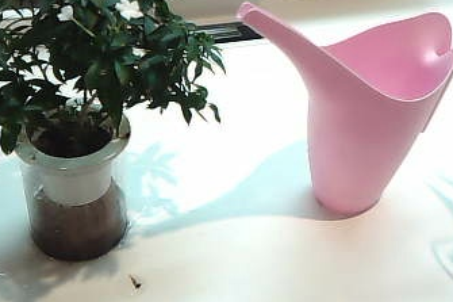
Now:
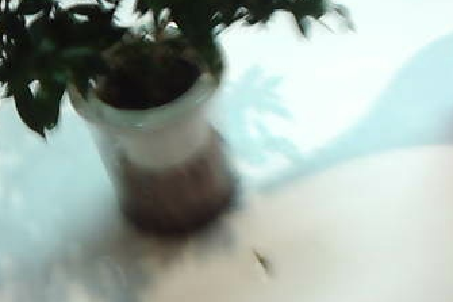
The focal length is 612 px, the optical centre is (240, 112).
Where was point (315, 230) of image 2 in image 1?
[180, 267]
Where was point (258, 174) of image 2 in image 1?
[145, 223]
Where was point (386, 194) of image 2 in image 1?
[236, 247]
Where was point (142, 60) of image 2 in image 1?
[70, 123]
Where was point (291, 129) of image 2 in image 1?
[175, 193]
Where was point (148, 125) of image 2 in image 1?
[67, 168]
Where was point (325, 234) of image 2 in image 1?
[186, 270]
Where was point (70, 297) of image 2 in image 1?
out of view
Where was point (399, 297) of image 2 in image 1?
out of view
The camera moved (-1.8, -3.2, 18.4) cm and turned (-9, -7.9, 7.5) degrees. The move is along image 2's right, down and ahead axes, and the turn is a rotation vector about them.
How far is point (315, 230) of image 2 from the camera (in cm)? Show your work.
Match in image 1: (180, 267)
Lens distortion: small
With the camera's turn undone = (180, 267) rotated by (9, 7.9, -7.5) degrees = (279, 169)
Parallax in y = 169 - 230 = -61 px
Pixels from centre = 169 - 112 = 57 px
Depth = (focal length * move down - pixels from centre * move ahead) / parallax = (612 * (-3.2) - 57 * 18.4) / (-61) = (-1958.4 - 1048.8) / (-61) = -3007.2 / (-61) = 49.3 cm
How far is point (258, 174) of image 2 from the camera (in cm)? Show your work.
Match in image 1: (145, 223)
Lens distortion: small
With the camera's turn undone = (145, 223) rotated by (9, 7.9, -7.5) degrees = (240, 131)
Parallax in y = 131 - 174 = -43 px
Pixels from centre = 131 - 112 = 19 px
Depth = (focal length * move down - pixels from centre * move ahead) / parallax = (612 * (-3.2) - 19 * 18.4) / (-43) = (-1958.4 - 349.6) / (-43) = -2308 / (-43) = 53.7 cm
